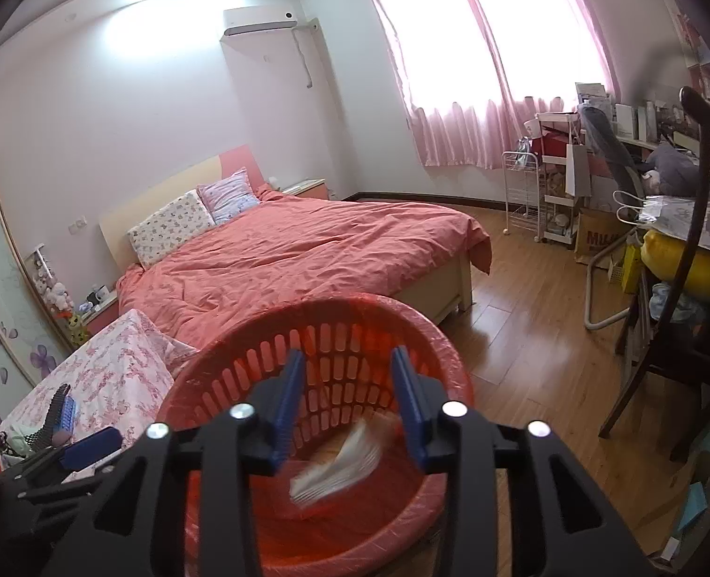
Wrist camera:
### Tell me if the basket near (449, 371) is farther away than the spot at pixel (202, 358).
No.

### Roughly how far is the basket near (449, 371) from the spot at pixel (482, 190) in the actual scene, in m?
The estimated distance from the spot at pixel (482, 190) to the basket near (449, 371) is 2.366 meters.

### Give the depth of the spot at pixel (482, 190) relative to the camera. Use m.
From the viewpoint of this photo, the spot at pixel (482, 190) is 2.147 meters away.

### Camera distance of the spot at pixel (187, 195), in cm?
The spot at pixel (187, 195) sits 193.7 centimeters from the camera.

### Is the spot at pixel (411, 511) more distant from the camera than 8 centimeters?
Yes.

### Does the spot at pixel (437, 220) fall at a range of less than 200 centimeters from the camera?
Yes.

